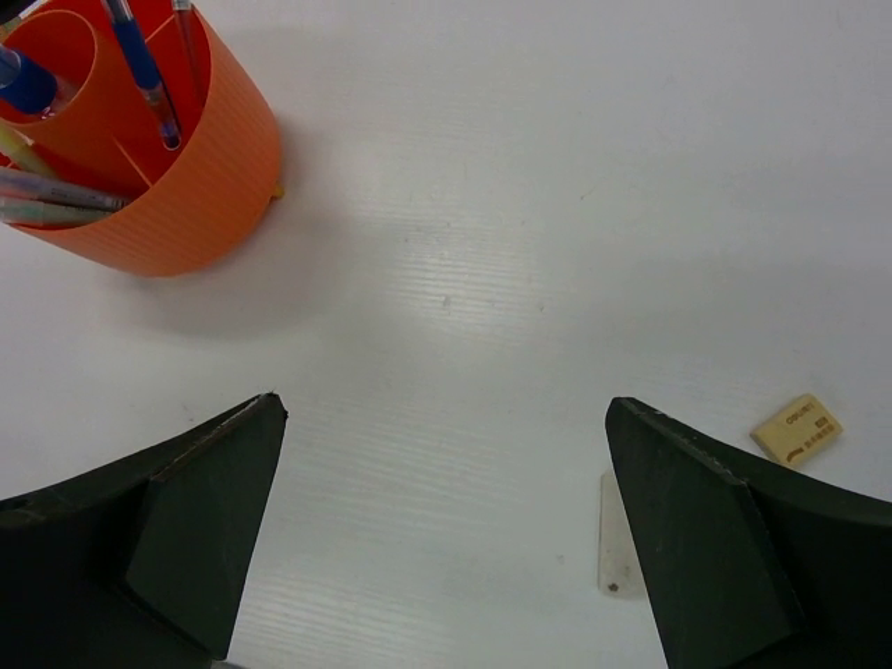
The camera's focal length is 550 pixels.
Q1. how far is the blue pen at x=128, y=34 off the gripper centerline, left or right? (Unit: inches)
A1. 5.3 inches to the left, more or less.

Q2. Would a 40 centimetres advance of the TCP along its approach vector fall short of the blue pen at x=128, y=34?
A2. No.

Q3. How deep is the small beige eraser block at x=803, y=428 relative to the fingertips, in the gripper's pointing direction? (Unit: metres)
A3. 0.052 metres more.

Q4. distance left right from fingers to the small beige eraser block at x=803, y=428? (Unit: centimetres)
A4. About 16.9 centimetres to the right.

